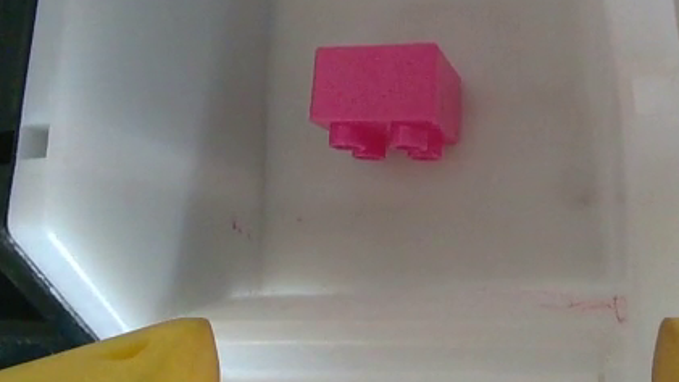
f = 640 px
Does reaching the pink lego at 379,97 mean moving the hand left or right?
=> left
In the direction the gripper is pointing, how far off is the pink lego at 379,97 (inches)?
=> 2.8
